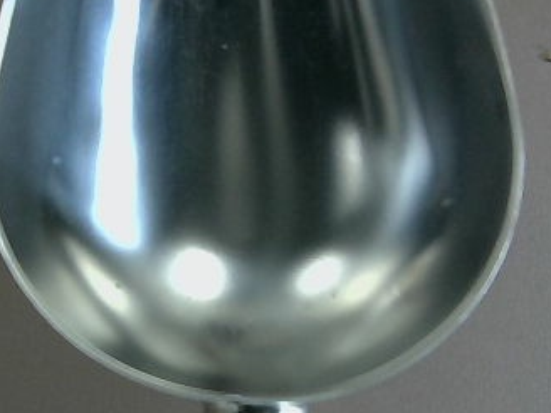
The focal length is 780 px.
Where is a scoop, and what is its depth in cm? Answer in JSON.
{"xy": [249, 136], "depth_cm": 13.6}
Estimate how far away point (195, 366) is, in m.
0.123
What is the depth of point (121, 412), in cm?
23.2
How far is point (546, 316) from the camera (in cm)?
24.4
